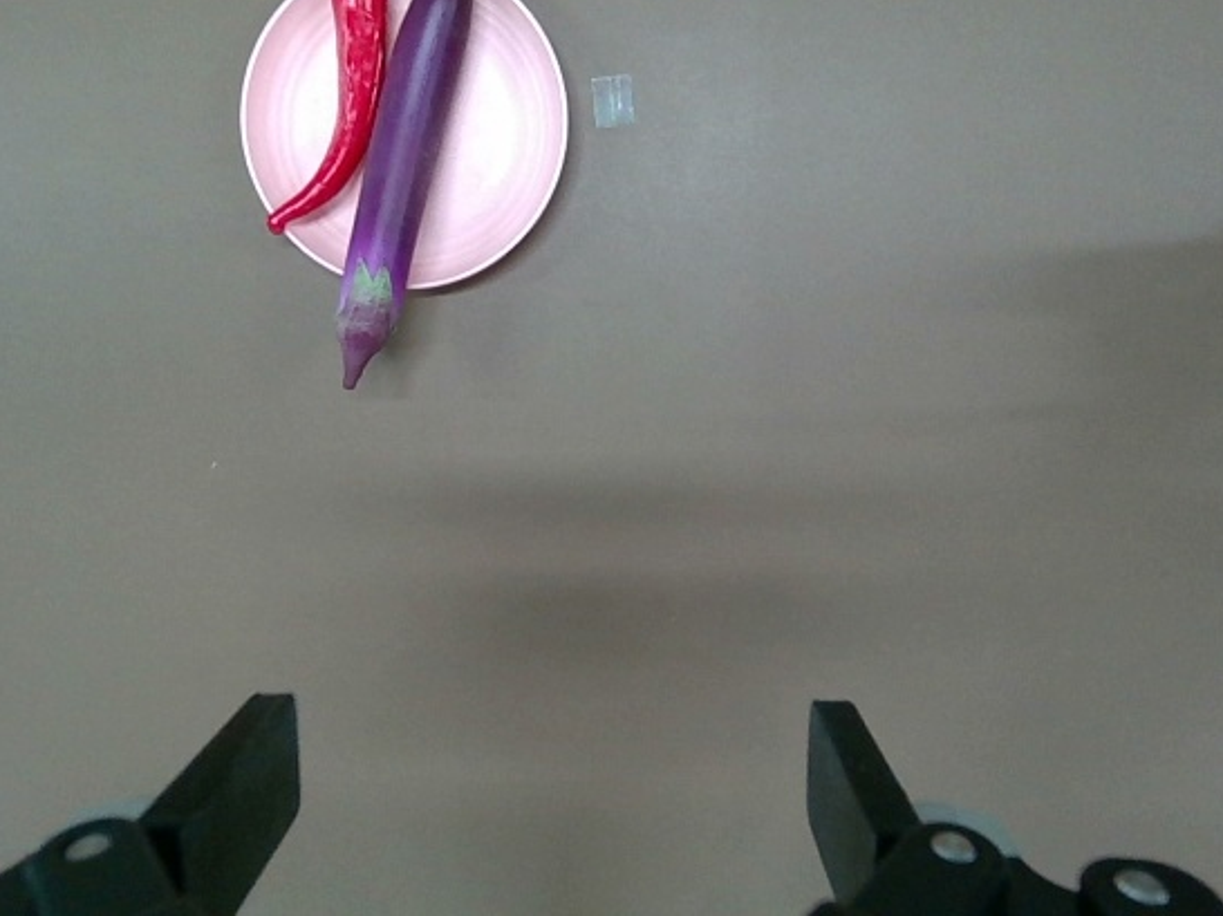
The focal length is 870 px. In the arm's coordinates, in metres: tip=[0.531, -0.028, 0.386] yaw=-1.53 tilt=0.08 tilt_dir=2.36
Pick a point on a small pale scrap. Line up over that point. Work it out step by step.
Small pale scrap: at (612, 88)
Where the gripper would land: (631, 397)
Offset right in the picture ≈ -0.008 m
Offset up in the picture ≈ 0.192 m
Picture right, in the arm's axes = (cos(yaw), sin(yaw)) = (cos(-1.53), sin(-1.53)) = (0.041, -0.999)
Picture up, in the arm's axes = (-sin(yaw), cos(yaw)) = (0.999, 0.041)
Move = offset right * picture right + offset up * picture up = -0.008 * (0.041, -0.999) + 0.192 * (0.999, 0.041) = (0.191, 0.016) m
New position = tip + move = (0.531, -0.028) + (0.191, 0.016) = (0.722, -0.012) m
Length of the move = sqrt(0.191^2 + 0.016^2) = 0.192 m
Already lined up (within 0.02 m)? 0.192 >= 0.02, so no
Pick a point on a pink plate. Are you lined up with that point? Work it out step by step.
Pink plate: at (502, 155)
Where the gripper would land: (631, 397)
Offset right in the picture ≈ -0.077 m
Offset up in the picture ≈ 0.152 m
Picture right, in the arm's axes = (cos(yaw), sin(yaw)) = (cos(-1.53), sin(-1.53)) = (0.041, -0.999)
Picture up, in the arm's axes = (-sin(yaw), cos(yaw)) = (0.999, 0.041)
Move = offset right * picture right + offset up * picture up = -0.077 * (0.041, -0.999) + 0.152 * (0.999, 0.041) = (0.149, 0.083) m
New position = tip + move = (0.531, -0.028) + (0.149, 0.083) = (0.680, 0.055) m
Length of the move = sqrt(0.149^2 + 0.083^2) = 0.171 m
Lined up (within 0.02 m)? 0.171 >= 0.02, so no
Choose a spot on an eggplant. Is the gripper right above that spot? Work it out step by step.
Eggplant: at (422, 70)
Where the gripper would land: (631, 397)
Offset right in the picture ≈ -0.115 m
Offset up in the picture ≈ 0.198 m
Picture right, in the arm's axes = (cos(yaw), sin(yaw)) = (cos(-1.53), sin(-1.53)) = (0.041, -0.999)
Picture up, in the arm's axes = (-sin(yaw), cos(yaw)) = (0.999, 0.041)
Move = offset right * picture right + offset up * picture up = -0.115 * (0.041, -0.999) + 0.198 * (0.999, 0.041) = (0.193, 0.123) m
New position = tip + move = (0.531, -0.028) + (0.193, 0.123) = (0.724, 0.095) m
Length of the move = sqrt(0.193^2 + 0.123^2) = 0.229 m
Lined up (within 0.02 m)? 0.229 >= 0.02, so no
